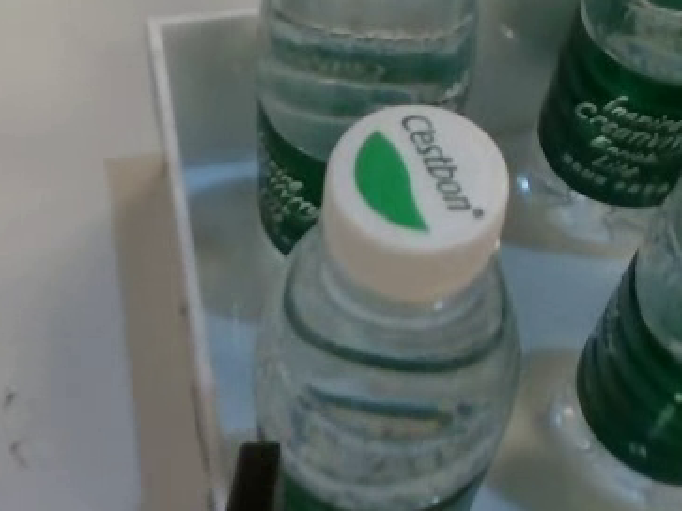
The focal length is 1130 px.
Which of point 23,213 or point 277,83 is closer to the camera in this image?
point 277,83

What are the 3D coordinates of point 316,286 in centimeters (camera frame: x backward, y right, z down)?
(-21.6, -0.5, 0.6)

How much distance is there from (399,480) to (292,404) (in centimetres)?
3.0

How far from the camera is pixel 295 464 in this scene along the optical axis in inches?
10.02

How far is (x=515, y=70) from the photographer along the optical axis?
40.9 cm

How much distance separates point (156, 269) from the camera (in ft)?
1.346

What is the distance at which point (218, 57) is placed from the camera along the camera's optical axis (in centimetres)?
38.0

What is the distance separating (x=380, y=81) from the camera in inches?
11.45

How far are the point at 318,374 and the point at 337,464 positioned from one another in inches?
1.12

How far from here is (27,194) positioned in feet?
1.401

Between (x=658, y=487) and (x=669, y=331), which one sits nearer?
(x=669, y=331)

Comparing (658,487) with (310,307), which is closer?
(310,307)

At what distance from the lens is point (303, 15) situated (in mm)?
285

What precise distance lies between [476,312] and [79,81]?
11.26 inches

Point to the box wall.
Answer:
(181,260)

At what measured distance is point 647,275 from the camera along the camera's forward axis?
0.285m

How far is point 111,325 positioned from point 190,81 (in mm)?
89

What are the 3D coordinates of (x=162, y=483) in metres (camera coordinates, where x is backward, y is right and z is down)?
(-0.365, -0.058, 0.074)
